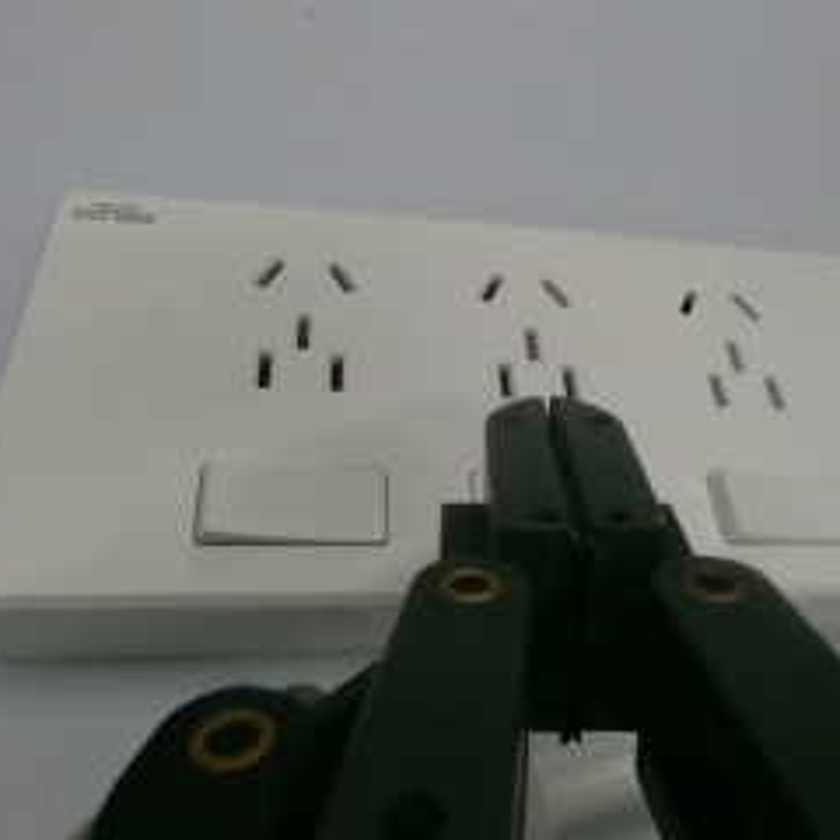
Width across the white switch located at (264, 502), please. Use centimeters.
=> Close to 1.3 cm.
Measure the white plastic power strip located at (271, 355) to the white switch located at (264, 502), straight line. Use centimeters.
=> Straight line: 3.0 cm.
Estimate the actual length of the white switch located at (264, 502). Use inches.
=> About 1.1 in.
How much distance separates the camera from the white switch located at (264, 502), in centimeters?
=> Roughly 11.8 cm.
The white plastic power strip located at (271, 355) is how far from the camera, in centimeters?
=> 13.6 cm from the camera.
